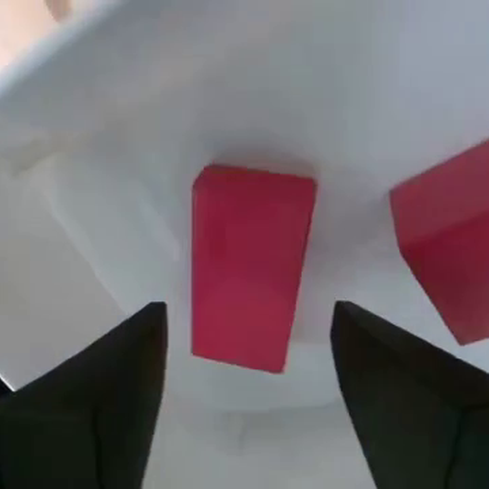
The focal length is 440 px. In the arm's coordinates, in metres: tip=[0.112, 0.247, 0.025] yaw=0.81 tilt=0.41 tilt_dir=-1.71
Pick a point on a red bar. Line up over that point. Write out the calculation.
Red bar: pixel (251, 266)
Going straight down, the gripper lands at: (263, 294)
Offset right in the picture: about -0.004 m
Offset up in the picture: about 0.007 m
Picture right, in the arm's axes = (cos(yaw), sin(yaw)) = (cos(0.81), sin(0.81)) = (0.689, 0.724)
Picture up, in the arm's axes = (-sin(yaw), cos(yaw)) = (-0.724, 0.689)
Move = offset right * picture right + offset up * picture up = -0.004 * (0.689, 0.724) + 0.007 * (-0.724, 0.689) = (-0.008, 0.002) m
New position = tip + move = (0.112, 0.247) + (-0.008, 0.002) = (0.104, 0.249) m
Length of the move = sqrt((-0.008)^2 + 0.002^2) = 0.008 m
Already lined up (within 0.02 m)? 0.008 < 0.02, so yes
